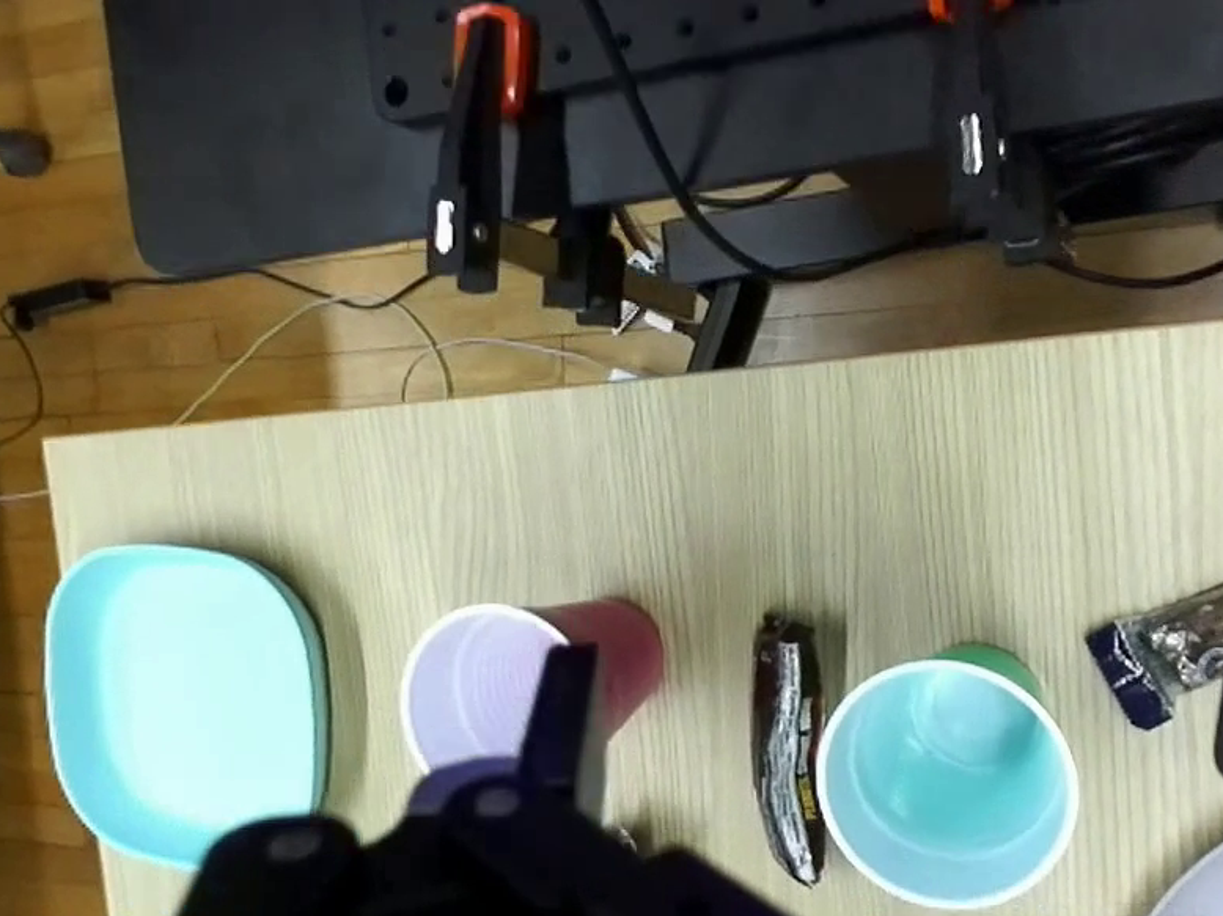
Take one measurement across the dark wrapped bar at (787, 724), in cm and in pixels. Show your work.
True size ≈ 12.3 cm
Edges: (786, 613), (790, 875)
Size in pixels = √((790 - 786)² + (875 - 613)²) = 262 px
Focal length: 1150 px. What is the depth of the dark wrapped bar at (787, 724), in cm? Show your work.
Depth = focal length × true size / size in pixels = 1150 × 12.3 / 262 = 54.0 cm
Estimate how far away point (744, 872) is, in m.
0.571
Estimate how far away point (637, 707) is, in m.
0.576
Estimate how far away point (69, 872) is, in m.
1.798
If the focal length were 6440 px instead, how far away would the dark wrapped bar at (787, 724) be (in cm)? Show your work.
Depth = focal length × true size / size in pixels = 6440 × 12.3 / 262 = 302.3 cm
